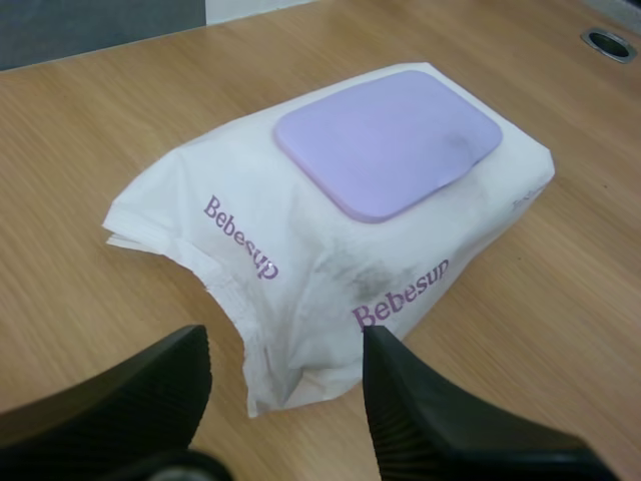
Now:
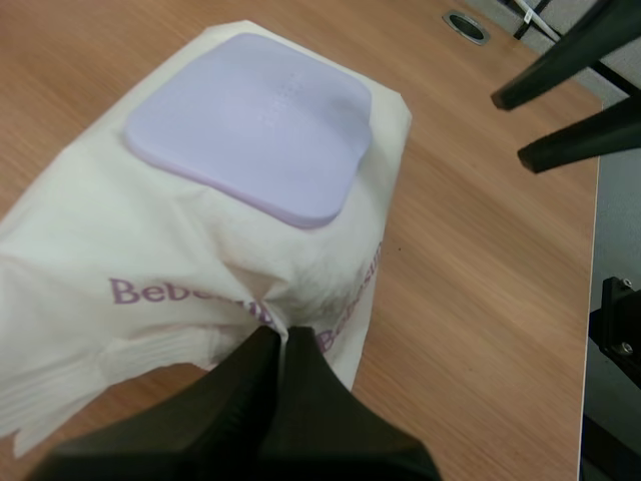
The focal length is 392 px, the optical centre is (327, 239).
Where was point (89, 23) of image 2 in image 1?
[268, 58]
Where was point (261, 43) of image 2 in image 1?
[413, 73]
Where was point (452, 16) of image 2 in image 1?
[592, 34]
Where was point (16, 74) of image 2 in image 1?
[221, 99]
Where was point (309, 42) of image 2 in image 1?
[442, 67]
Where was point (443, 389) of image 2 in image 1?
[556, 391]
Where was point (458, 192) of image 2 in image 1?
[585, 212]
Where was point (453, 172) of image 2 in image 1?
[581, 192]
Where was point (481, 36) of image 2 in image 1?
[625, 53]
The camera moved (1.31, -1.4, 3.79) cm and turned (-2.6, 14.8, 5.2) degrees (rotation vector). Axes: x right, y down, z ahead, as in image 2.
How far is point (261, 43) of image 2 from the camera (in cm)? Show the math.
In image 1: (413, 73)
Lens distortion: small
Without the rotation = (413, 73) rotated by (2.6, -14.8, -5.2) degrees = (295, 52)
Parallax in x = 295 − 261 = 34 px
Pixels from centre = 295 − 327 = -32 px
Depth = (focal length × move right − pixels from centre × move ahead) ÷ parallax = (392 × 1.31 − (-32) × 3.79) ÷ 34 = (513.52 − (-121.28)) ÷ 34 = 634.8 ÷ 34 = 18.7 cm
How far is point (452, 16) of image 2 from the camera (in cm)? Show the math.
In image 1: (592, 34)
Lens distortion: small
Without the rotation = (592, 34) rotated by (2.6, -14.8, -5.2) degrees = (451, 20)
Parallax in y = 20 − 16 = 4 px, too small to triangulate
Depth by eye ≈ 53.4 cm
